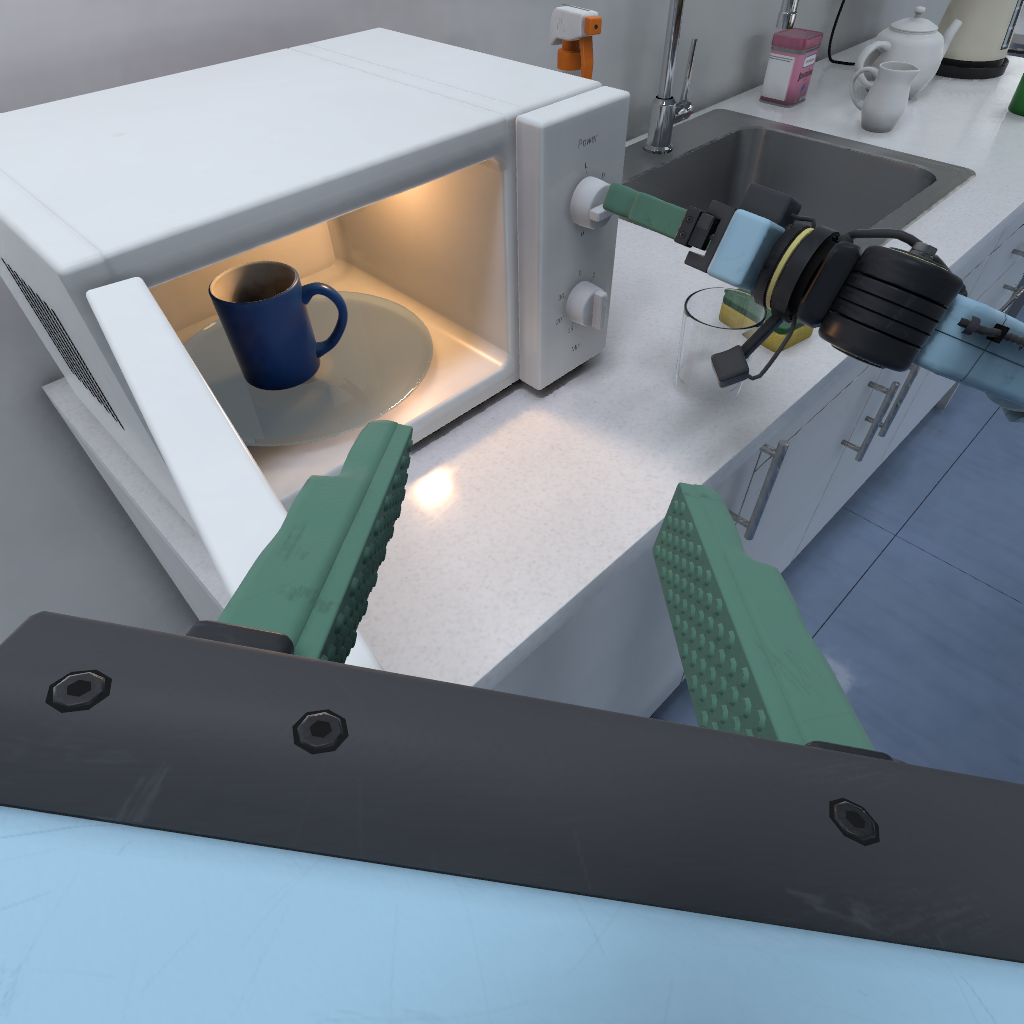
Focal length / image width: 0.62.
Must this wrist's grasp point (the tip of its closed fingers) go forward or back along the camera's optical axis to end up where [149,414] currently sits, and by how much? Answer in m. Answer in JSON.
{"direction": "forward", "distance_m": 0.117}

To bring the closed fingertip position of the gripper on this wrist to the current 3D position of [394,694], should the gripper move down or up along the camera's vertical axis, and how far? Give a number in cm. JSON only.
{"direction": "down", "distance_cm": 2.3}

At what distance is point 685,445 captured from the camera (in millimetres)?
647

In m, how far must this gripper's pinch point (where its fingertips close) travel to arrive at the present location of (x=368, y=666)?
0.08

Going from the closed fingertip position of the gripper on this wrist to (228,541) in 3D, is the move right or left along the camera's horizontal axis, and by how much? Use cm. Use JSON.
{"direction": "left", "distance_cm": 10.2}

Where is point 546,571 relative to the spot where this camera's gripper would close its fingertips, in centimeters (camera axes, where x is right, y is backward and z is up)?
(2.3, -39.3, -5.5)

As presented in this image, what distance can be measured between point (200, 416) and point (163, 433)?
1.6cm

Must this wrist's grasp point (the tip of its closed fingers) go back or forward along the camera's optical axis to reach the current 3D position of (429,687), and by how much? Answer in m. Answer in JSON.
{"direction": "back", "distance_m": 0.088}

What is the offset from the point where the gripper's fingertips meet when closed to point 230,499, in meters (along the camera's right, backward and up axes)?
(-0.108, -0.083, 0.000)

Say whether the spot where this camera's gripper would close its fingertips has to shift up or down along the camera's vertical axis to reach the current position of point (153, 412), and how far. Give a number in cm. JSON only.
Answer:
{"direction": "up", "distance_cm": 3.6}

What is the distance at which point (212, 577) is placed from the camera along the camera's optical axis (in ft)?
1.80

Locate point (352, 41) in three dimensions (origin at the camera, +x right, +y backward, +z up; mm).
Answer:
(-167, -681, 491)

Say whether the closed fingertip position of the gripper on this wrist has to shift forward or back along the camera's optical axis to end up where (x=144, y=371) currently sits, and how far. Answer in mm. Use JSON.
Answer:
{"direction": "forward", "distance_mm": 138}

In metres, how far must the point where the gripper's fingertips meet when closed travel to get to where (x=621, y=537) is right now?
0.43

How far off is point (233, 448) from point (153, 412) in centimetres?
4.6

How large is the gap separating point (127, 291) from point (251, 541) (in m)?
0.20

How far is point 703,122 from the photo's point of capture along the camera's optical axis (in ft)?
4.19

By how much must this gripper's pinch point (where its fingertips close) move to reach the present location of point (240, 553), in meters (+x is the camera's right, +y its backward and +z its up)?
(-0.097, -0.066, -0.019)

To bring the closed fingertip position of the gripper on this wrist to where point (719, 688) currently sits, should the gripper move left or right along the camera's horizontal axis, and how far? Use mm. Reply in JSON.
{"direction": "right", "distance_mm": 28}

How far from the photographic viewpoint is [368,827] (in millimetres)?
51
